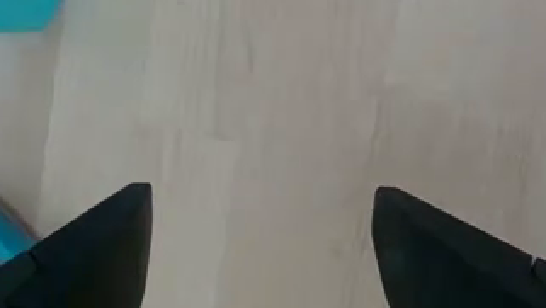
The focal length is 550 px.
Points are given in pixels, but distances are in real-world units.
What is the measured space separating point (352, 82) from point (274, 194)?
0.156 ft

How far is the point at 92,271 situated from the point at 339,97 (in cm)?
13.0

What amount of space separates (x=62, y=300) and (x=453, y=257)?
52mm

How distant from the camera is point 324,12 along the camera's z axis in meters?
0.187

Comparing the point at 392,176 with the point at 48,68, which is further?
the point at 48,68

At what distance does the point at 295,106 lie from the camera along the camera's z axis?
0.193 metres

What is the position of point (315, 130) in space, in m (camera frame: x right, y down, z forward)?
(0.014, -0.008, 0.191)

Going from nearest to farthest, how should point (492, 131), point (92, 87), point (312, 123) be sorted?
point (492, 131) → point (312, 123) → point (92, 87)

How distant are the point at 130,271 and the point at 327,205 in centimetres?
11.1

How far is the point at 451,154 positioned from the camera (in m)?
0.175

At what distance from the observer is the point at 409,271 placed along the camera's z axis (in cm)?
9.4

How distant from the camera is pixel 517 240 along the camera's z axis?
170 mm

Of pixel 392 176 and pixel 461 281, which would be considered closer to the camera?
pixel 461 281

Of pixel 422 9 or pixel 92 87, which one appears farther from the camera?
pixel 92 87

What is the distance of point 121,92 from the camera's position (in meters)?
0.220

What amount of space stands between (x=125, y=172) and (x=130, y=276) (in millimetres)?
139

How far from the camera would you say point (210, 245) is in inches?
8.23

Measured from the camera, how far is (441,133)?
176 millimetres

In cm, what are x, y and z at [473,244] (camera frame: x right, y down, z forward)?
(2.8, 1.3, 8.3)

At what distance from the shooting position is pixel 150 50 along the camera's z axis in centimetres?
21.4

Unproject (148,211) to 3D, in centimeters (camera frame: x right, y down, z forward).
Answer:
(-2.3, 1.0, 9.9)

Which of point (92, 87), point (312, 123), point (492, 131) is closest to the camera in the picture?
point (492, 131)

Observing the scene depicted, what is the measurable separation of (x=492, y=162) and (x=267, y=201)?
0.074 meters
